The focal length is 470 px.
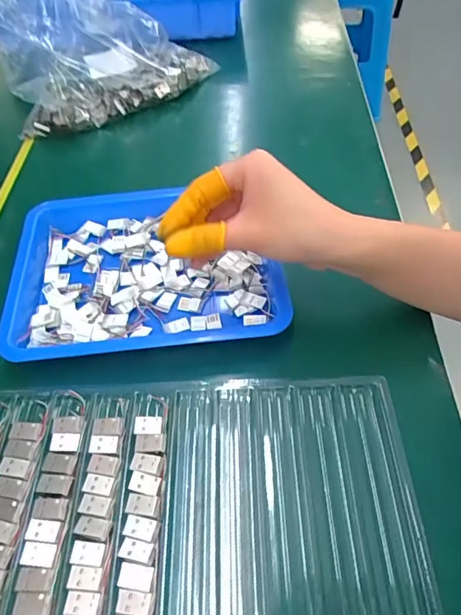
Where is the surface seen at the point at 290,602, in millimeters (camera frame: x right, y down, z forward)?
(33, 161, 255)

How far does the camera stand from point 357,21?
184.9cm

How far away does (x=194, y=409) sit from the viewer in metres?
0.32

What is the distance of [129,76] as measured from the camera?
58.7 cm

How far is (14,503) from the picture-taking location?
285 millimetres

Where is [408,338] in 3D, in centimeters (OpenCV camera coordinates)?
(13.5, 2.4, 35.7)

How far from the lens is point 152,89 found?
1.833 ft

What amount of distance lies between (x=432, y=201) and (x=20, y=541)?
1694mm

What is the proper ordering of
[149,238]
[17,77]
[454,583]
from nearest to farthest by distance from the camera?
[454,583], [149,238], [17,77]

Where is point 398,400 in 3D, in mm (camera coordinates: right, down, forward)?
(115, 64, 322)

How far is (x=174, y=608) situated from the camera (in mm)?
252

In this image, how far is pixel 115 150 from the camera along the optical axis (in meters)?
0.58

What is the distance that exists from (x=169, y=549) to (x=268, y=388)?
11.9 centimetres

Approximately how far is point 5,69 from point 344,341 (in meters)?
0.49

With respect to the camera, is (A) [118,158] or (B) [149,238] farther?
(A) [118,158]

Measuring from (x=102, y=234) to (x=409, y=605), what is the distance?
0.36 meters

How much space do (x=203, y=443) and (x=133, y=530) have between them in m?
0.07

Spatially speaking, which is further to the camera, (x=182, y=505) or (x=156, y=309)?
(x=156, y=309)

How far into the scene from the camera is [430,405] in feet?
1.05

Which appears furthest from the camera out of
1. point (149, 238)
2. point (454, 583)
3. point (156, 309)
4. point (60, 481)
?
point (149, 238)

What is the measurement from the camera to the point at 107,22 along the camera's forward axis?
592mm

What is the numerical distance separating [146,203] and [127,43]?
0.30 metres

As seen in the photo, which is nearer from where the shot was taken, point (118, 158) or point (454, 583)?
point (454, 583)
